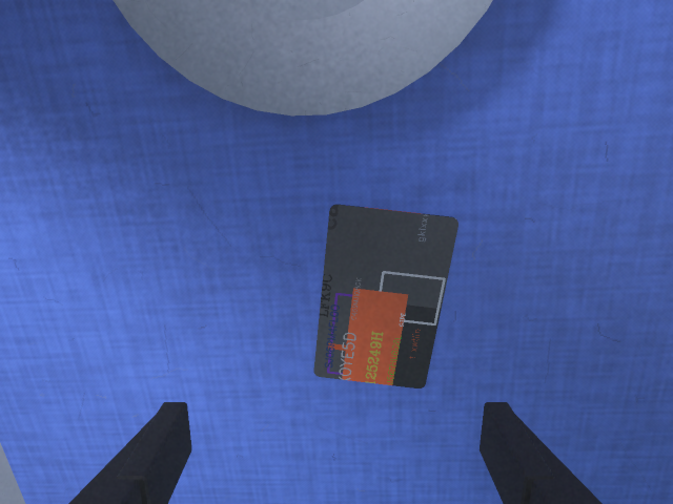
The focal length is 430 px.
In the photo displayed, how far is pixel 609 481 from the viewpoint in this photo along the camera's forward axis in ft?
0.73

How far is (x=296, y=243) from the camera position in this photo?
186mm

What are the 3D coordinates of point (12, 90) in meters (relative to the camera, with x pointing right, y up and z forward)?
(-0.129, 0.064, 0.171)

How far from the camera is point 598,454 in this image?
216mm

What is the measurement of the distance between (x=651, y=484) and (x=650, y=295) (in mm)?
109

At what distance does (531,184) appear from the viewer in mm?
172

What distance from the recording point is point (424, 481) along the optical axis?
8.99 inches

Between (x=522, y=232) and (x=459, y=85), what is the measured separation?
6.5 centimetres

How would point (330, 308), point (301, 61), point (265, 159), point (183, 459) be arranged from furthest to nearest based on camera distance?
point (330, 308) → point (265, 159) → point (301, 61) → point (183, 459)

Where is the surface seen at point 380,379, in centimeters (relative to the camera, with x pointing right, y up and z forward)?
(2.1, -6.1, 20.7)

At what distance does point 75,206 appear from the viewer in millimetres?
186

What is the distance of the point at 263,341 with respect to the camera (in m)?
0.20

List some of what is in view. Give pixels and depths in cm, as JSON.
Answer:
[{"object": "card", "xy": [382, 294], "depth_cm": 19.2}]

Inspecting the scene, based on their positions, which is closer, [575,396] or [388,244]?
[388,244]

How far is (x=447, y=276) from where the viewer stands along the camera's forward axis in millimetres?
187

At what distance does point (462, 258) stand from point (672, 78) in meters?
0.10

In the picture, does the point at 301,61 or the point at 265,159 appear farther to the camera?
the point at 265,159

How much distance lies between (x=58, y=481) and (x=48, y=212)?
0.526ft
